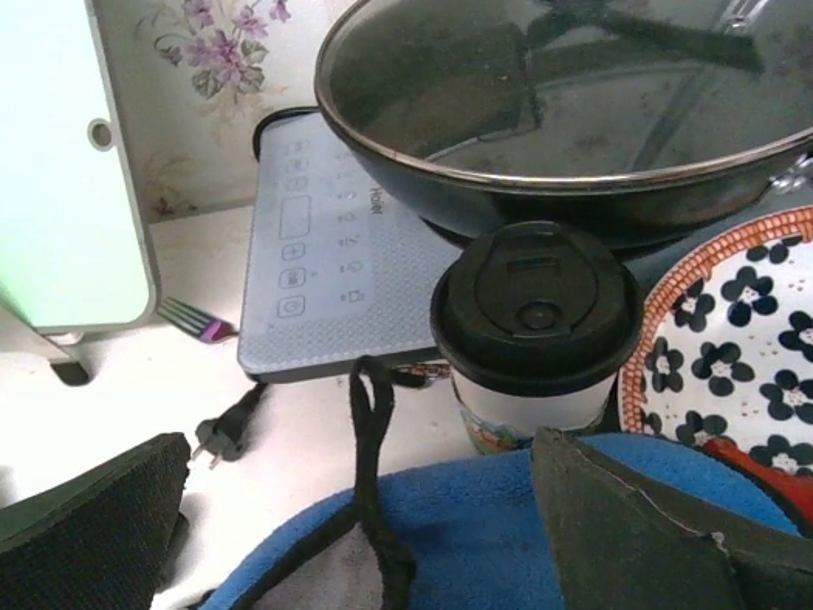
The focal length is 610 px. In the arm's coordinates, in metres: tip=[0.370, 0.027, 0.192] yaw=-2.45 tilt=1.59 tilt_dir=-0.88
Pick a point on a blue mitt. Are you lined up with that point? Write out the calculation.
Blue mitt: at (479, 573)
Where the gripper would land if it went straight down: (394, 583)
Gap right in the picture ≈ 0.029 m
Gap up in the picture ≈ 0.008 m
Picture right, in the arm's axes = (cos(yaw), sin(yaw)) = (cos(-2.45), sin(-2.45)) = (-0.770, -0.638)
Picture up, in the arm's axes = (-sin(yaw), cos(yaw)) = (0.638, -0.770)
Move = gap right · picture right + gap up · picture up = 0.029 · (-0.770, -0.638) + 0.008 · (0.638, -0.770) = (-0.017, -0.025) m
New position = tip + move = (0.370, 0.027) + (-0.017, -0.025) = (0.353, 0.002) m
Length of the move = √((-0.017)² + (-0.025)²) = 0.030 m
Lined up (within 0.02 m)? 0.030 ≥ 0.02, so no
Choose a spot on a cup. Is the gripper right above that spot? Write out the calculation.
Cup: at (533, 333)
Where the gripper would land if it went straight down: (394, 583)
Gap right in the picture ≈ 0.061 m
Gap up in the picture ≈ 0.080 m
Picture right, in the arm's axes = (cos(yaw), sin(yaw)) = (cos(-2.45), sin(-2.45)) = (-0.770, -0.638)
Picture up, in the arm's axes = (-sin(yaw), cos(yaw)) = (0.638, -0.770)
Move = gap right · picture right + gap up · picture up = 0.061 · (-0.770, -0.638) + 0.080 · (0.638, -0.770) = (0.004, -0.101) m
New position = tip + move = (0.370, 0.027) + (0.004, -0.101) = (0.374, -0.074) m
Length of the move = √(0.004² + (-0.101)²) = 0.101 m
Lined up (within 0.02 m)? 0.101 ≥ 0.02, so no
